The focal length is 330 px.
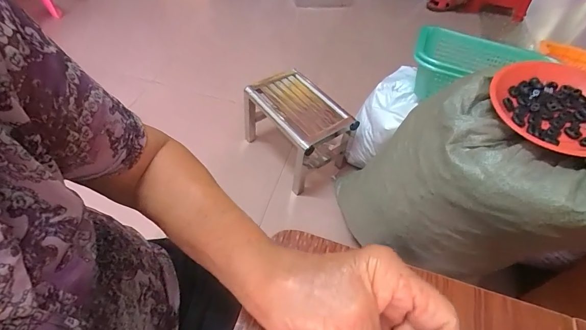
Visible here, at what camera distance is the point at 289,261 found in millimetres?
195

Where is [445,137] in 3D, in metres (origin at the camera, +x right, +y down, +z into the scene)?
(0.232, -0.042, 0.500)

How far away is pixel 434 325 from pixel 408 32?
1.719 metres

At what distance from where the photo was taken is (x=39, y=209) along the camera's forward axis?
8.29 inches

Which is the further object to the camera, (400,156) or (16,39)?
(400,156)

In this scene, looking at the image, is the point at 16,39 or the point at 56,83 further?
the point at 56,83

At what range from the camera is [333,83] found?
2.157m

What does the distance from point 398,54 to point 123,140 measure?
1.751 m

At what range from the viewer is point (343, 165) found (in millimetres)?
1064

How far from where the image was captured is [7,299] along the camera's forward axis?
182 millimetres

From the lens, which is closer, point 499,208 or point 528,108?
point 499,208

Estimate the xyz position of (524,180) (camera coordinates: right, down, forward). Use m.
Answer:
(0.308, 0.020, 0.439)

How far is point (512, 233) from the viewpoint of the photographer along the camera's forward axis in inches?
18.47

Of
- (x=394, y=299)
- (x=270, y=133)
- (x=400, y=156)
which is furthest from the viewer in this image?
(x=270, y=133)

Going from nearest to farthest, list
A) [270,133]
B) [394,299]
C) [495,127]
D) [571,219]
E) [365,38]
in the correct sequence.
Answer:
[394,299] < [571,219] < [495,127] < [270,133] < [365,38]

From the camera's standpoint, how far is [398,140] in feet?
1.961

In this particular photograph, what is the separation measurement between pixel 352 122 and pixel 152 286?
0.680 meters

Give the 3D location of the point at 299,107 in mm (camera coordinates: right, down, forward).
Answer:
(18, -166, 946)

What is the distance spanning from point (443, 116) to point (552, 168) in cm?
15.6

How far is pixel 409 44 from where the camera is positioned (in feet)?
5.554

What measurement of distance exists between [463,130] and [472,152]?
0.036m

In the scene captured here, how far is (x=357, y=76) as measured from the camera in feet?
6.608

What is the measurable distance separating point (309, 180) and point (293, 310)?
850mm
